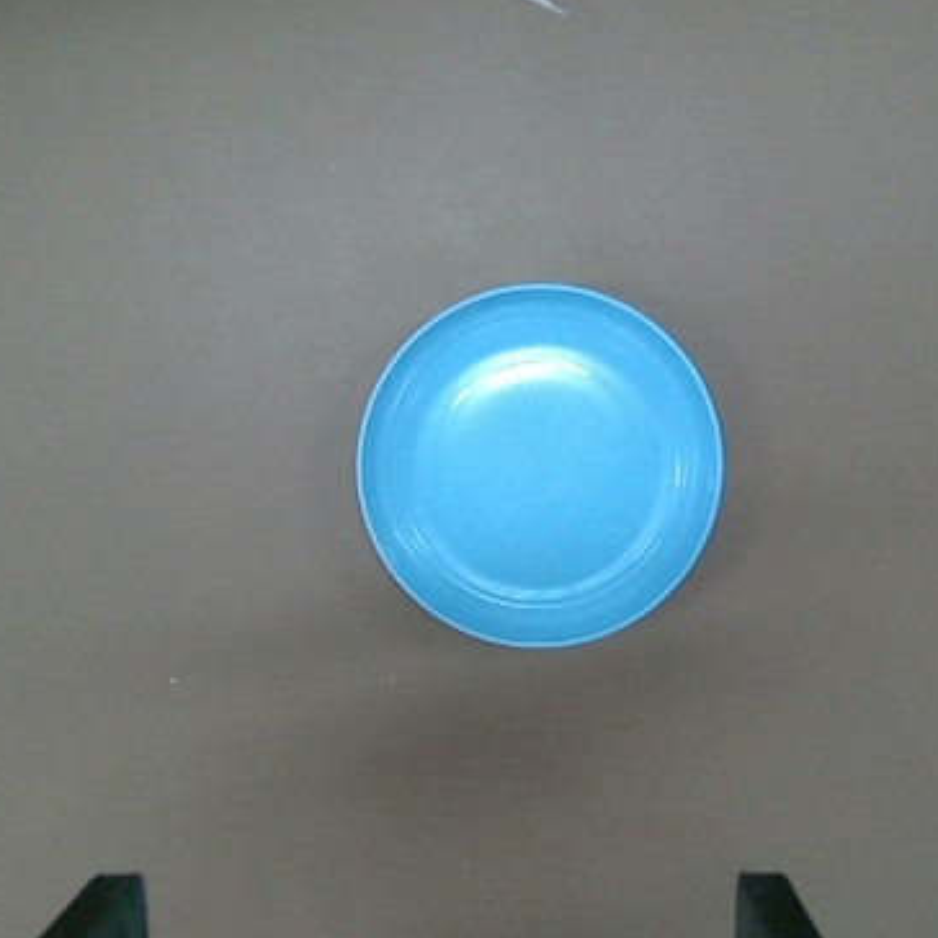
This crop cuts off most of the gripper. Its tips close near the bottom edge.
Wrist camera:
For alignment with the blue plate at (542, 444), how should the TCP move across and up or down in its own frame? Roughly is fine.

Right 3 centimeters, then up 7 centimeters

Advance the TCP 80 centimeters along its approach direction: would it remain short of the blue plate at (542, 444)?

No

